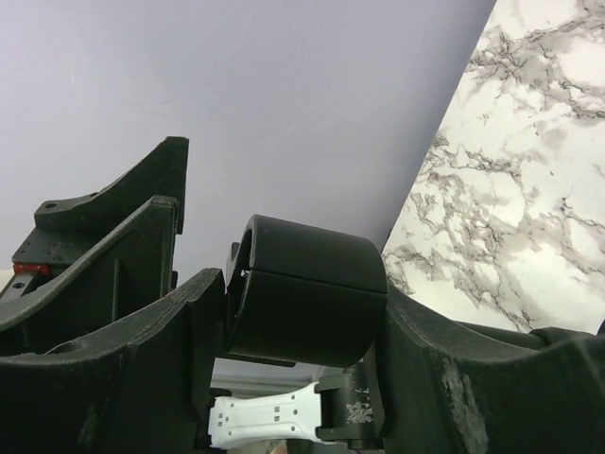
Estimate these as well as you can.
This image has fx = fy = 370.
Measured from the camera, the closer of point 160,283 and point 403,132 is point 160,283.
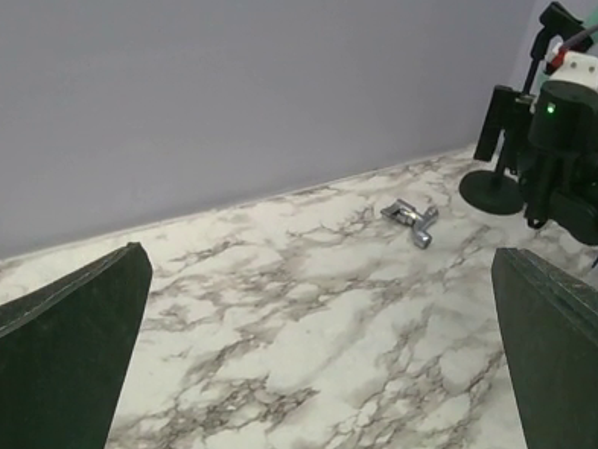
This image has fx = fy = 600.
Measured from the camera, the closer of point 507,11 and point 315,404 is point 315,404.
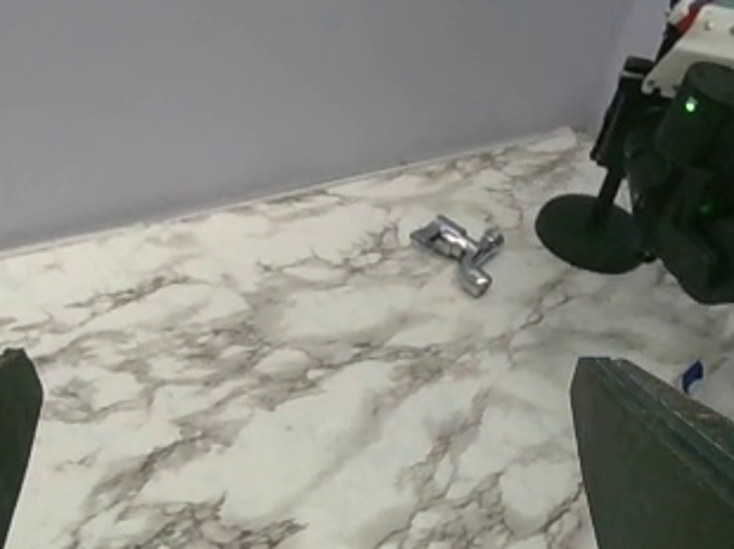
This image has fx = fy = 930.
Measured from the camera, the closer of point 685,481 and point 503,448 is point 685,481.
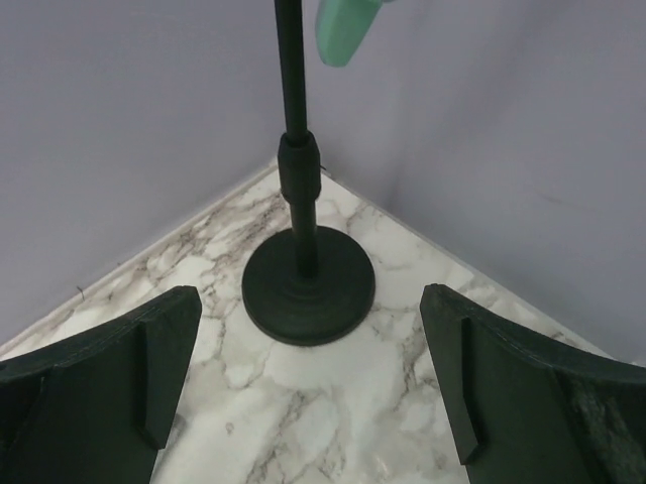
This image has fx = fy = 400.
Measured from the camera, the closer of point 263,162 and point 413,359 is point 413,359.
